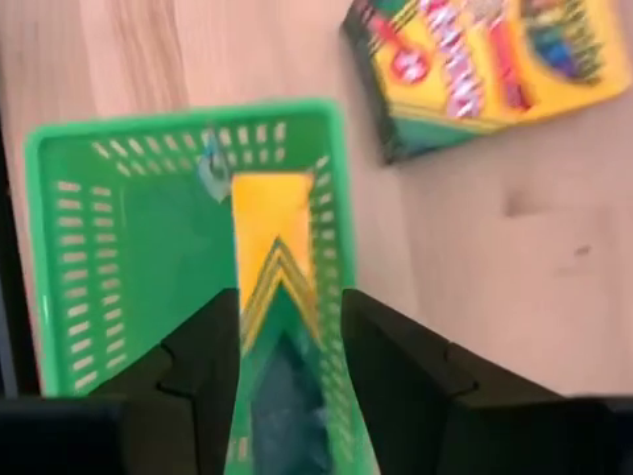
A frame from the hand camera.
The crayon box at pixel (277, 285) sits 0.007 m from the gripper's fingertips.
